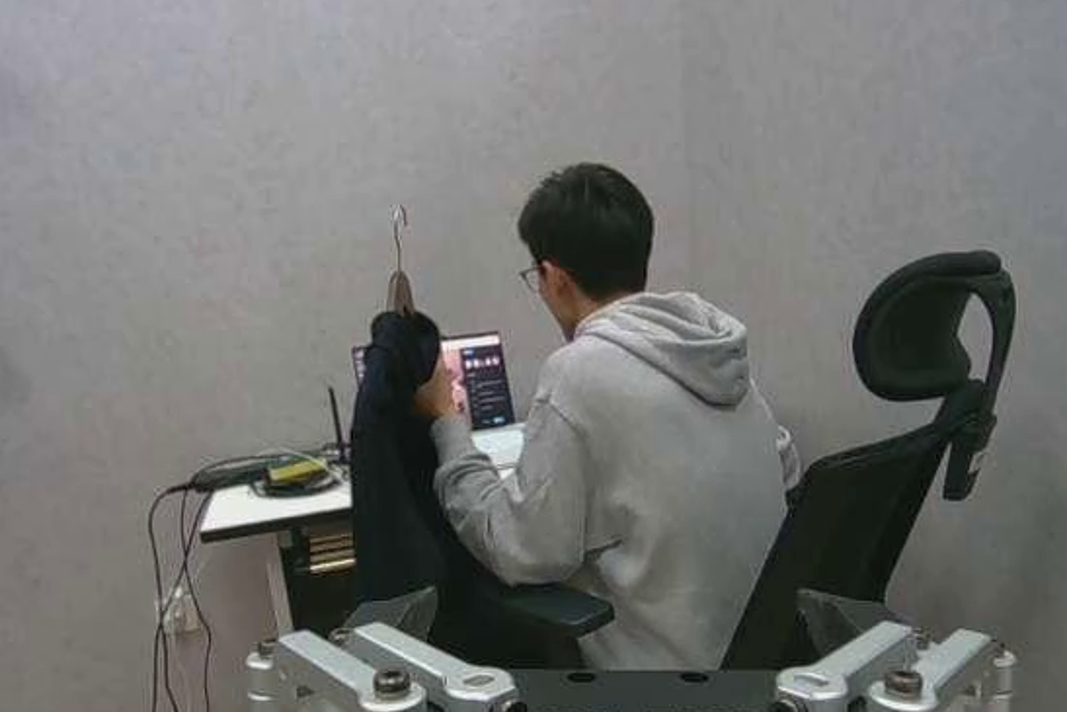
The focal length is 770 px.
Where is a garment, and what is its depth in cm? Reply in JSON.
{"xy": [658, 467], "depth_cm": 100.5}
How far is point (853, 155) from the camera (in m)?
1.49
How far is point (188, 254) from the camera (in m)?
1.72
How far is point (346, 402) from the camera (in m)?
1.89
